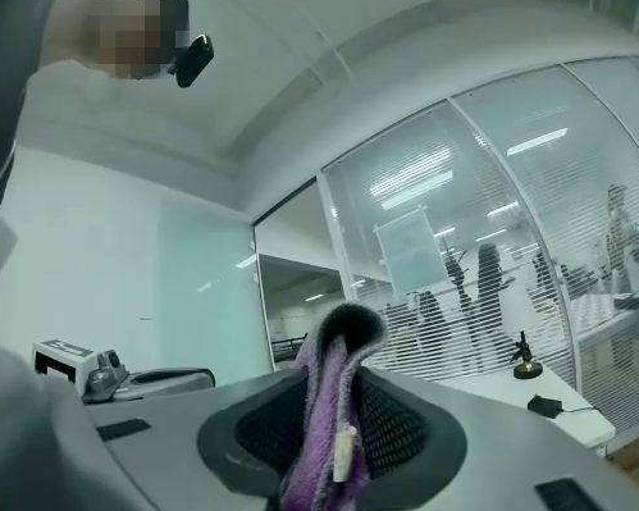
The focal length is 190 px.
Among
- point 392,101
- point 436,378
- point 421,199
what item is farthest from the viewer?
point 392,101

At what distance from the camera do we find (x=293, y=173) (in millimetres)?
1672

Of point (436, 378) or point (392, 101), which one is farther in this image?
point (392, 101)

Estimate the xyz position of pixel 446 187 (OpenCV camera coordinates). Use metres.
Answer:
(0.683, -0.385, 0.913)

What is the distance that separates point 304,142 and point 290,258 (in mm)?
1327

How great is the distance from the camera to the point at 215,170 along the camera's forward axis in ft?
6.664

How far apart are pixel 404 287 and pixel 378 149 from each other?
938 mm

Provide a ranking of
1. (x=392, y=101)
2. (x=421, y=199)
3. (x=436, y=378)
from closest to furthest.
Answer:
(x=436, y=378) → (x=421, y=199) → (x=392, y=101)

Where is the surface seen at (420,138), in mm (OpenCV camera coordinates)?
(620, -748, 1040)

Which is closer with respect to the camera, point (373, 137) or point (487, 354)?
point (487, 354)

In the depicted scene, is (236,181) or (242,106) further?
(236,181)

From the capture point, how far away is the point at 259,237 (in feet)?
6.503

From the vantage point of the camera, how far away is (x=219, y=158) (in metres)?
2.091

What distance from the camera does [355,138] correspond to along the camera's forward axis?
133.1 centimetres

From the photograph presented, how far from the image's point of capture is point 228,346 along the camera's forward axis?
1.312 m

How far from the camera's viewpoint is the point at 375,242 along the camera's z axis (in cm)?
112.8

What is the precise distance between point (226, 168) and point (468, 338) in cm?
274.0

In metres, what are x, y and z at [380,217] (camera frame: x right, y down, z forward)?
(0.370, -0.238, 1.135)

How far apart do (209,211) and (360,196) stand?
4.337 feet

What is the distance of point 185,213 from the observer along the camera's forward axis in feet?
4.744

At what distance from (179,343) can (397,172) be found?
178.6 cm

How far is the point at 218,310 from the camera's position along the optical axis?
1377 millimetres

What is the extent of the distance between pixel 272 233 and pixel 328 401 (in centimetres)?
228.5
